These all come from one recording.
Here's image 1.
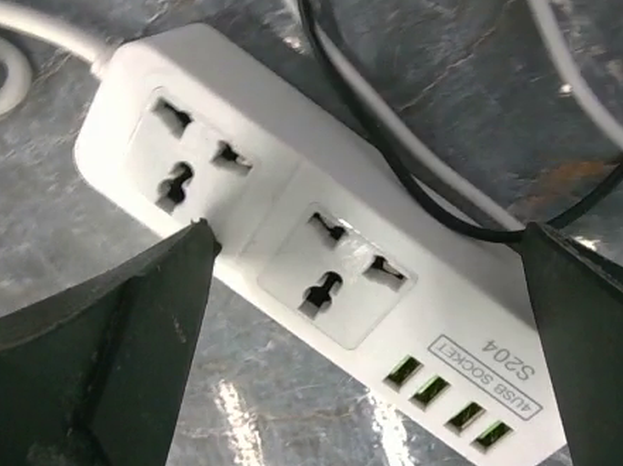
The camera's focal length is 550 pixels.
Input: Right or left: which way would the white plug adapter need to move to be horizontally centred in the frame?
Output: Right
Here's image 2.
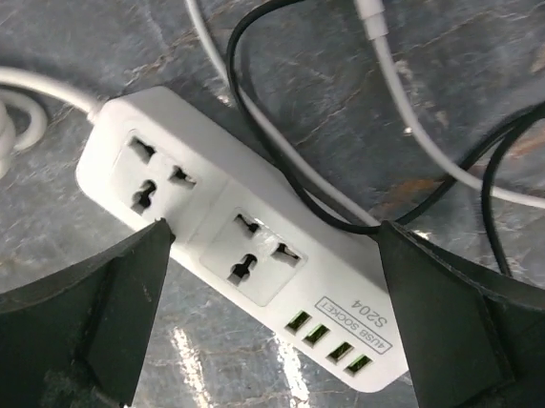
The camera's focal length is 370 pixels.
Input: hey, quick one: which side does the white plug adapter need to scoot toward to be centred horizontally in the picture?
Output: Right
